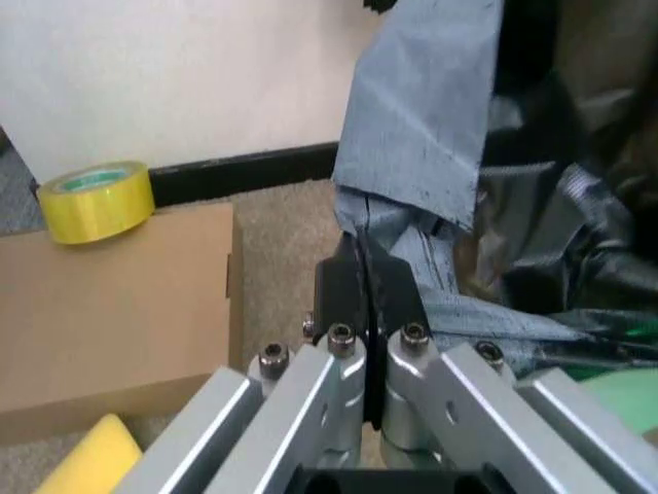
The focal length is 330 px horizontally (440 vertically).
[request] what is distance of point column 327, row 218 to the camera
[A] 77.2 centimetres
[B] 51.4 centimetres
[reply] [B] 51.4 centimetres
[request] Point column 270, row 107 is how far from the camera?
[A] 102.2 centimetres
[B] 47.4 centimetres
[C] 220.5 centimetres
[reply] [B] 47.4 centimetres
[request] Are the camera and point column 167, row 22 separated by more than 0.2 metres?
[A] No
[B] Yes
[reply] [B] Yes
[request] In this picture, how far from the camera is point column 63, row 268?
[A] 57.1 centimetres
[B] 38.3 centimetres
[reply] [B] 38.3 centimetres
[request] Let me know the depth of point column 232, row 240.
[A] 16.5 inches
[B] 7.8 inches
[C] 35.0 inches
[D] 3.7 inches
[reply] [A] 16.5 inches
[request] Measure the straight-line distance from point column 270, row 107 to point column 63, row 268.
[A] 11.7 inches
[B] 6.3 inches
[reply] [A] 11.7 inches
